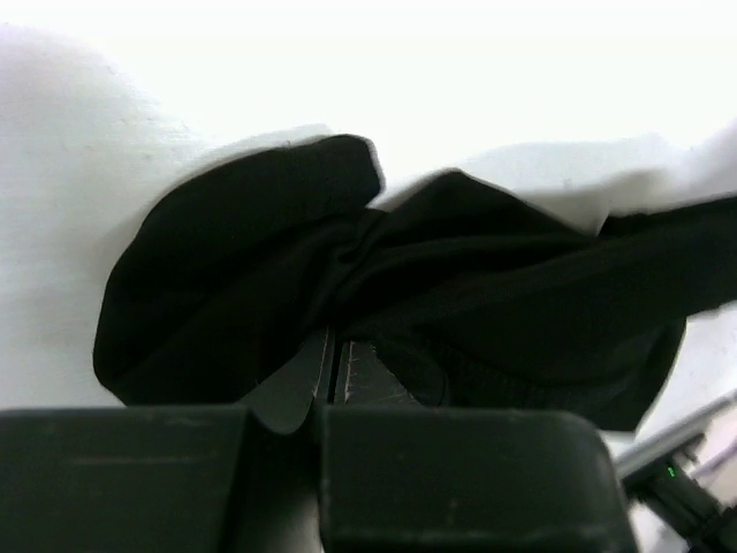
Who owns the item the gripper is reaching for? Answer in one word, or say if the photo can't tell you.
Unknown
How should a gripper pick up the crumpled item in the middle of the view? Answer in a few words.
Pinch a raised fold gently.
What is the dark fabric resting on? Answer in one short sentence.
The dark fabric is on a white surface.
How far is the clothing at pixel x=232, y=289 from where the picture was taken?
13.8 centimeters from the camera.
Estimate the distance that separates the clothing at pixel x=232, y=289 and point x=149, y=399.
The distance is about 4.4 centimeters.
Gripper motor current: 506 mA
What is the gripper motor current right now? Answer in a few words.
506 mA
